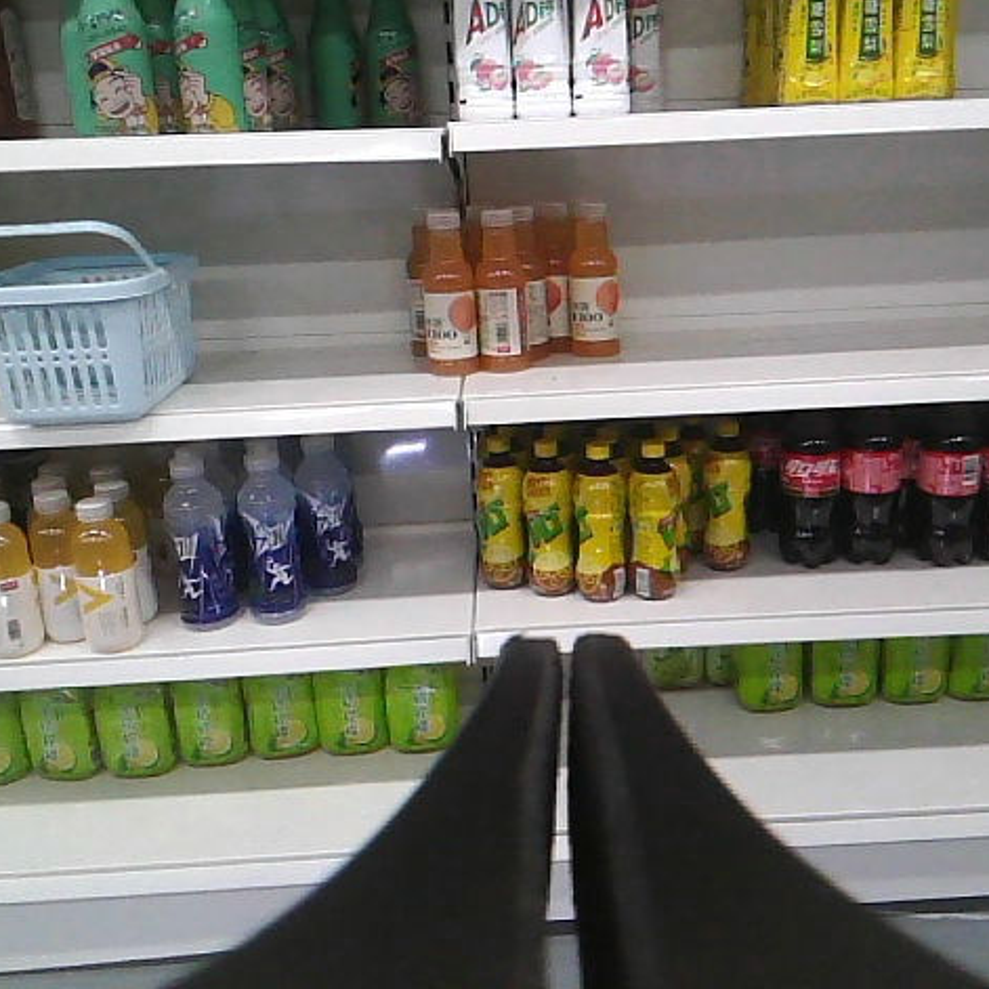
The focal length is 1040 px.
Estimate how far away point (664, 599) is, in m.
1.290
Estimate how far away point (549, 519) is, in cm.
132.2
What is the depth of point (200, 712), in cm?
143.4
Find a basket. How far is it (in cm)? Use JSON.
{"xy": [89, 337], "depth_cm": 109.5}
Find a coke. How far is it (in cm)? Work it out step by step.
Position in the image: (811, 452)
Edges: (782, 490), (838, 490)
Span in pixels = 838 - 782 = 56 px
True span: about 6.3 cm
Distance from the camera = focal length * true span / span in pixels = 1040 * 6.3 / 56 = 117.0 cm
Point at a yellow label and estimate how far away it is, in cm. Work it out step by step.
Position in the image: (727, 473)
Edges: (727, 454), (727, 546)
Span in pixels = 546 - 454 = 92 px
True span: about 10.6 cm
Distance from the camera = focal length * true span / span in pixels = 1040 * 10.6 / 92 = 119.8 cm
